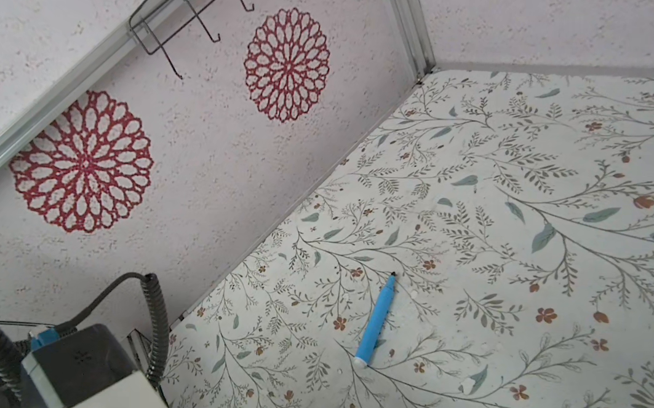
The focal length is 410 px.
The depth at the spot at pixel [626, 127] is 57.7 cm.
From the viewpoint of this photo, the spot at pixel [192, 267] is 72.6 cm away.
Measured from the camera, the spot at pixel [450, 284] is 51.4 cm away.
